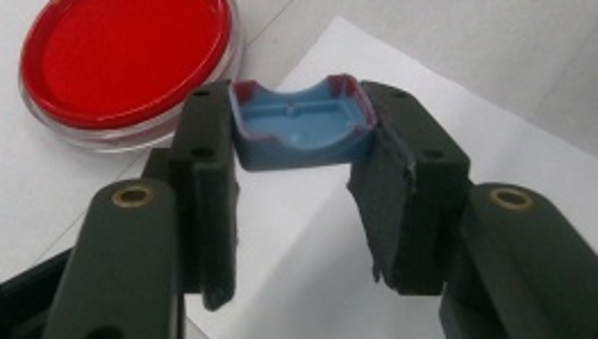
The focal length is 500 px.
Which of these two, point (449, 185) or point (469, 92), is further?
point (469, 92)

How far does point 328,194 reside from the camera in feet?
0.479

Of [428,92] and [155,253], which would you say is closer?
[155,253]

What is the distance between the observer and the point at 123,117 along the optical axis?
150 millimetres

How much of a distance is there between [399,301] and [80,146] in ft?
0.372

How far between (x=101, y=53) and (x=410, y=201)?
0.130 m

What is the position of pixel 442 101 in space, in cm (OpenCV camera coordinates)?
(4.4, -2.1, 15.6)

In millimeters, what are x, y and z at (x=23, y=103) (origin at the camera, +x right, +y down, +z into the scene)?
(-103, -25, 177)

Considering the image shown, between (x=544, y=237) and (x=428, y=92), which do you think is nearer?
(x=544, y=237)

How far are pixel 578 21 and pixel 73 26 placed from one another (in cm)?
17.2

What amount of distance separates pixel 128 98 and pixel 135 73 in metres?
0.010

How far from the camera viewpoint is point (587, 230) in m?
0.134

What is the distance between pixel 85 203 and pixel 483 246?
125 millimetres

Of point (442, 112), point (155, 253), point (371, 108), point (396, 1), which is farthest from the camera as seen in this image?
point (396, 1)

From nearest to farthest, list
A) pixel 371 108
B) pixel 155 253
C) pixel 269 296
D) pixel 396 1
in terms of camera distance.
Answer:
1. pixel 155 253
2. pixel 371 108
3. pixel 269 296
4. pixel 396 1

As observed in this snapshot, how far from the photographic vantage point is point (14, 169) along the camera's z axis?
0.535 ft

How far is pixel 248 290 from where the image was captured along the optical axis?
0.443 ft

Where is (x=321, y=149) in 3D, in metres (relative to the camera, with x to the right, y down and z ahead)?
(0.004, -0.003, 0.085)

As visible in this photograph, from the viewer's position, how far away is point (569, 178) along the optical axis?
0.141 metres

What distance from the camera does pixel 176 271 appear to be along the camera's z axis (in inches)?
2.58

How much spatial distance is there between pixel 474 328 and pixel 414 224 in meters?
0.018

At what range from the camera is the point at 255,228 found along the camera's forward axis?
143 mm

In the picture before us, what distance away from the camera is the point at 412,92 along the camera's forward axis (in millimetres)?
159
